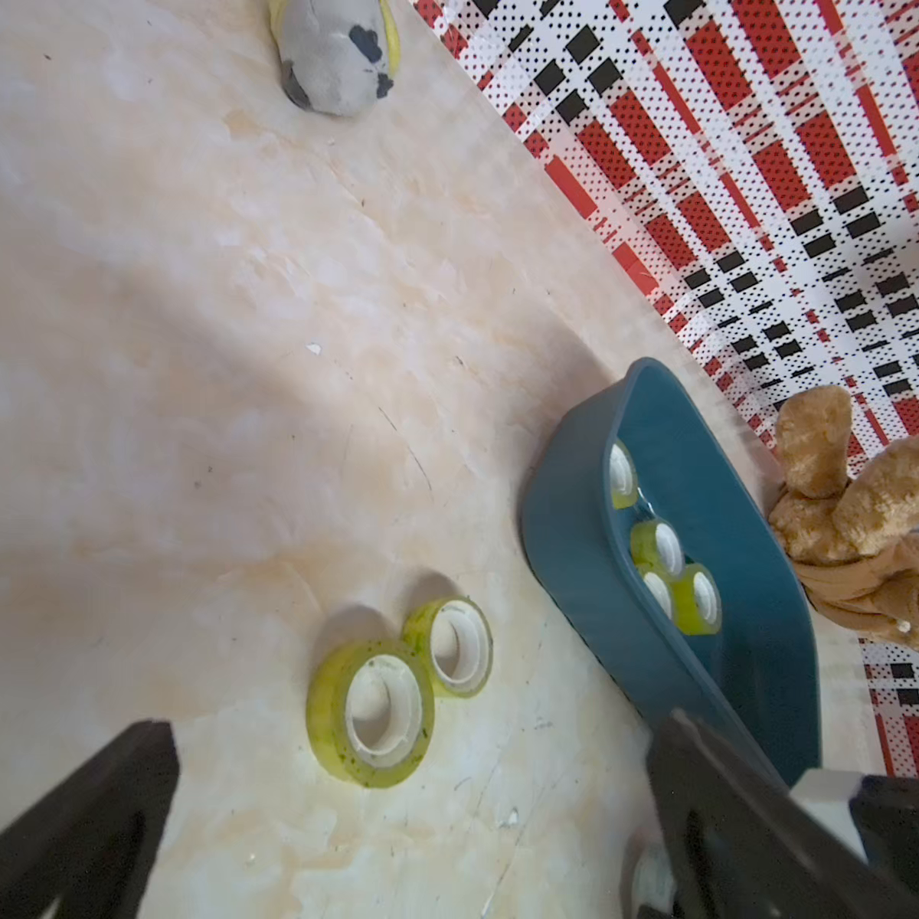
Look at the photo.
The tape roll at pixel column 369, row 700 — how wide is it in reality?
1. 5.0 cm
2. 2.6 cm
1. 5.0 cm
